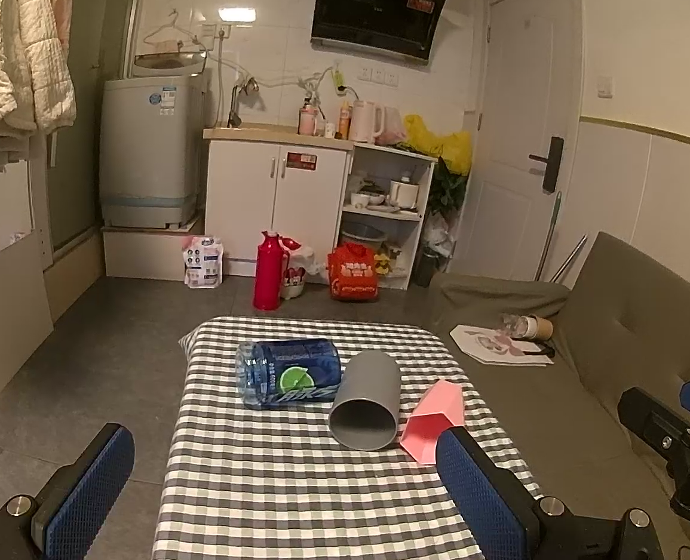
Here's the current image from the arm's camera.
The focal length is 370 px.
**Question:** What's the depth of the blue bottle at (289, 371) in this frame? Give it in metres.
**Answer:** 0.379 metres.

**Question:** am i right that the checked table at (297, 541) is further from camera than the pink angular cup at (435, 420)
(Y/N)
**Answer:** N.

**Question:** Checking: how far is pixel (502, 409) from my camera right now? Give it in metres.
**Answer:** 0.788 metres.

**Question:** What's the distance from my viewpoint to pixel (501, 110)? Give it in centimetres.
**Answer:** 181.8 centimetres.

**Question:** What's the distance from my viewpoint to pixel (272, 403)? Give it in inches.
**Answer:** 15.3 inches.

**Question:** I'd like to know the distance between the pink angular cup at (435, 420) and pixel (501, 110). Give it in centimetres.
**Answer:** 202.0 centimetres.

